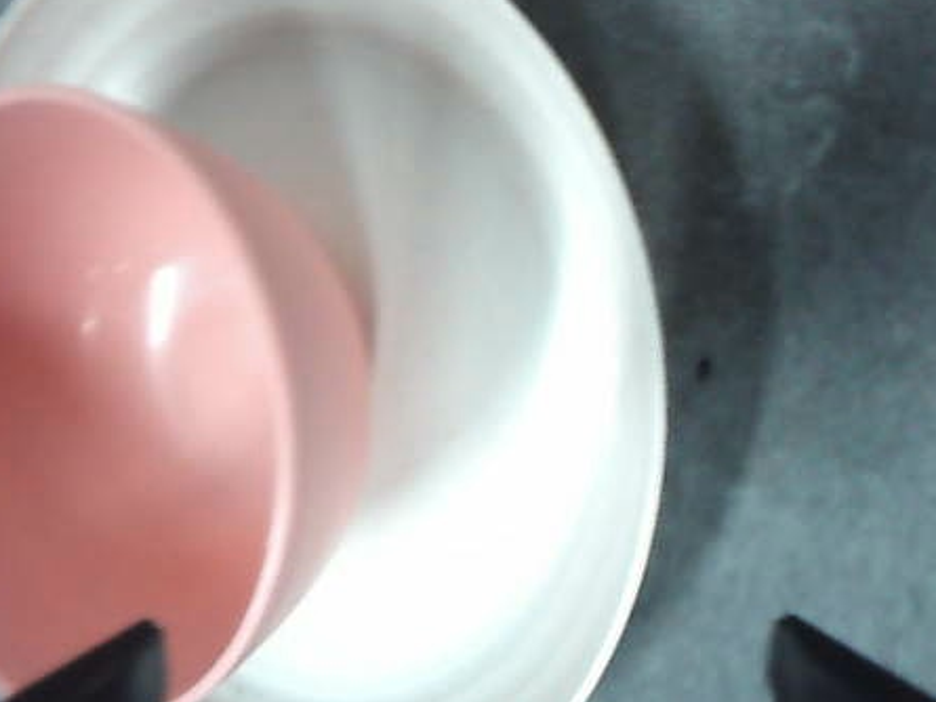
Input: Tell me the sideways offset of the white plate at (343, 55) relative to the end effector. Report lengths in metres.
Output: Roughly 0.027 m left for the white plate at (343, 55).
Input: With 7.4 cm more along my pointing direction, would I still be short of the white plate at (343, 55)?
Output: yes
